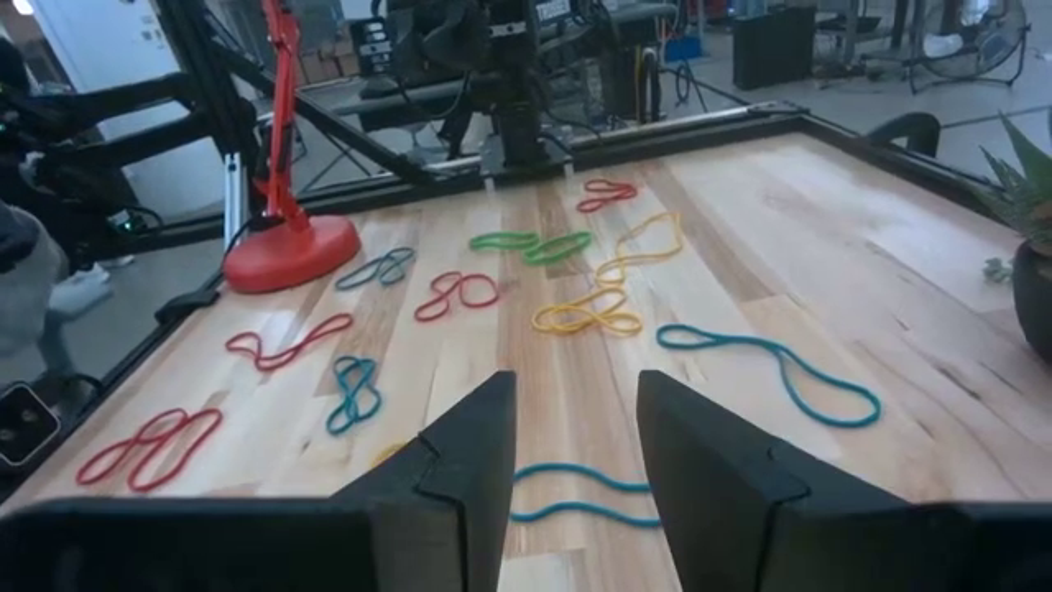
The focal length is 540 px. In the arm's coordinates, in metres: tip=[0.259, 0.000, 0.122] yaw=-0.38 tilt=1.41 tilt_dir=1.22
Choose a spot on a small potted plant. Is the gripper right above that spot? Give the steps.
Small potted plant: pixel (1021, 204)
Where the gripper would land: below the picture
Offset right in the picture ~ 0.241 m
Offset up in the picture ~ 0.182 m
Picture right, in the arm's axes = (cos(yaw), sin(yaw)) = (cos(-0.38), sin(-0.38)) = (0.929, -0.371)
Picture up, in the arm's axes = (-sin(yaw), cos(yaw)) = (0.371, 0.929)
Move = offset right * picture right + offset up * picture up = 0.241 * (0.929, -0.371) + 0.182 * (0.371, 0.929) = (0.291, 0.080) m
Target = tip + move = (0.259, 0.000) + (0.291, 0.080) = (0.550, 0.080) m
Length of the move = sqrt(0.291**2 + 0.080**2) = 0.302 m
Lined up (within 0.02 m)? 0.302 >= 0.02, so no
